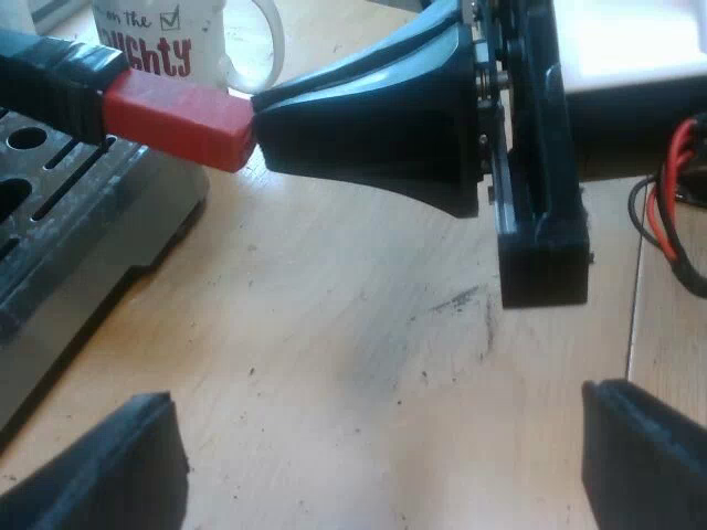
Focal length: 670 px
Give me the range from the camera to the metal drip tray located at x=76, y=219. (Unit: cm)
Around 30.7 cm
